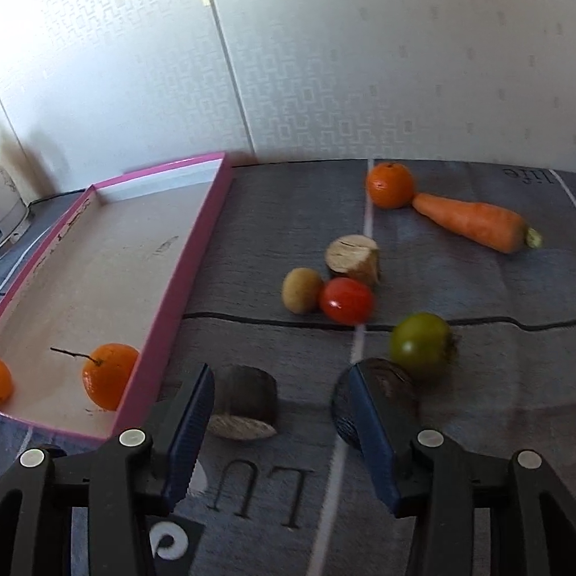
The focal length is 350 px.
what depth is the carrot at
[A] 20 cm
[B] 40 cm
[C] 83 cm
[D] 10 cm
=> A
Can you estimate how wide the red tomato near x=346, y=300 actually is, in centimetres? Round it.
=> 3 cm
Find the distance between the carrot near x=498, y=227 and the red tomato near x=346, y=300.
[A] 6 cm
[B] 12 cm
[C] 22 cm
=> B
